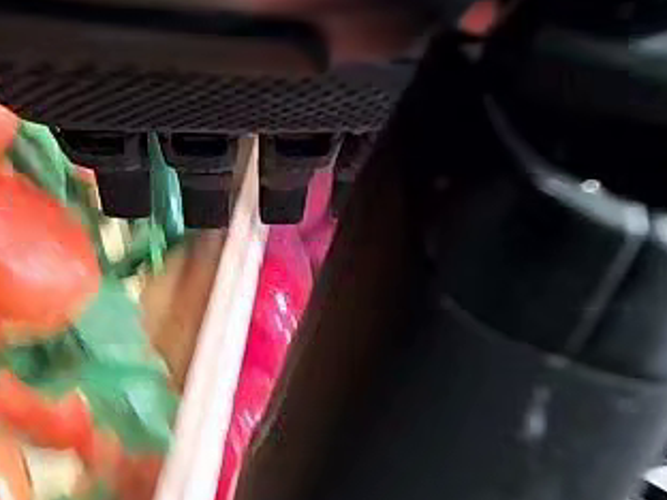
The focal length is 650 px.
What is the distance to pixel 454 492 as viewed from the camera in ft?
0.21

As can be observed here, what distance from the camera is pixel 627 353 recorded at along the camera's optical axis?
57 millimetres

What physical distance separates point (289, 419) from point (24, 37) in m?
0.05

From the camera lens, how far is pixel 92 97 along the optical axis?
80 millimetres

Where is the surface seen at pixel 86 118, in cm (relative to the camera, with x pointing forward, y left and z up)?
(8.5, 3.3, 1.8)

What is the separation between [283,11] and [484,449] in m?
0.04

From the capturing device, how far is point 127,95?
0.08 m

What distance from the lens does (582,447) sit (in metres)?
0.06

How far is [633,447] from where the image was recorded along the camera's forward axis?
62 millimetres

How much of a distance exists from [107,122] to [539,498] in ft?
0.23

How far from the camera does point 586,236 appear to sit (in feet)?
0.17

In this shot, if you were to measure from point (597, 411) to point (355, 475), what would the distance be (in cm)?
2.3

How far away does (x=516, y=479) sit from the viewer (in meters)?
0.06

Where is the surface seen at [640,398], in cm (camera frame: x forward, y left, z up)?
(5.9, -2.7, -1.3)

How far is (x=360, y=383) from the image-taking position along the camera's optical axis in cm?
6.4

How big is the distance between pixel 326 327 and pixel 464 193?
0.069 ft

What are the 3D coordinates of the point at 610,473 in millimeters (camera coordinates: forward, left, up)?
(63, -26, -21)
